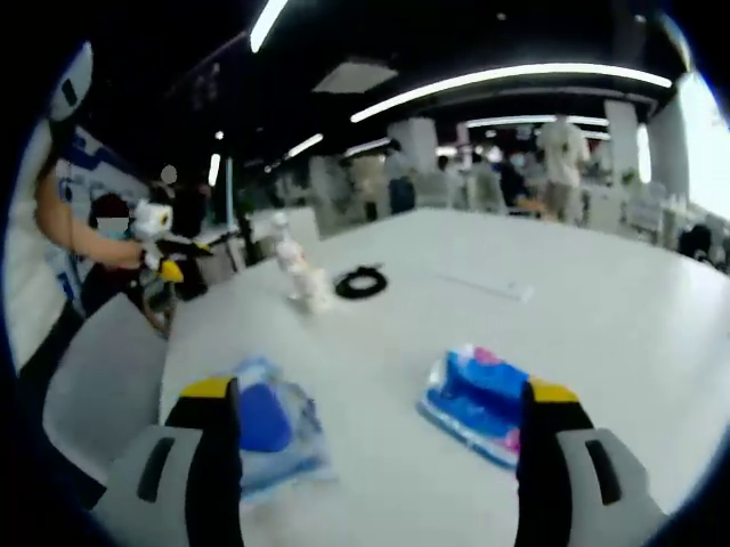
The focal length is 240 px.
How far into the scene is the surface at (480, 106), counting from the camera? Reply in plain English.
The surface at (480, 106) has a depth from the camera of 3892 millimeters.
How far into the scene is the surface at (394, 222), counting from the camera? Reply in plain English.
The surface at (394, 222) has a depth from the camera of 1012 millimeters.
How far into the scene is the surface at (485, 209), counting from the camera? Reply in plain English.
The surface at (485, 209) has a depth from the camera of 2050 millimeters.
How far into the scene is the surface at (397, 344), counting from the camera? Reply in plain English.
The surface at (397, 344) has a depth from the camera of 320 millimeters.
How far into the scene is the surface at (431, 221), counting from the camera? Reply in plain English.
The surface at (431, 221) has a depth from the camera of 937 millimeters.
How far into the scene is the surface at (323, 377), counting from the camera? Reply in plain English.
The surface at (323, 377) has a depth from the camera of 279 millimeters.
